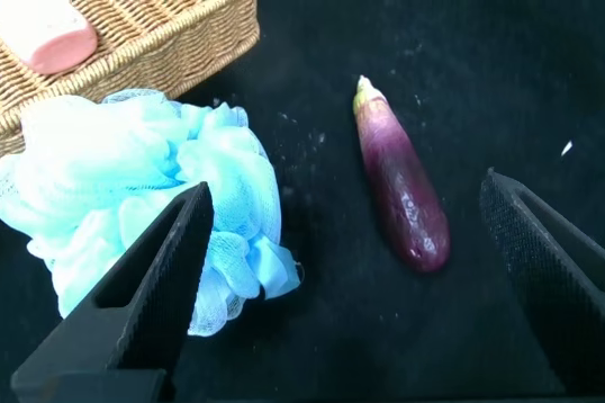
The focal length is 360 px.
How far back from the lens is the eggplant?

I'd say 0.255 meters.

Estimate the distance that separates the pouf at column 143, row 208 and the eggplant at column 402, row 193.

Estimated: 0.167 meters.

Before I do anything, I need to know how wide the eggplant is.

Looks like 0.040 meters.

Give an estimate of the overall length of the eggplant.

Best guess, 0.165 meters.

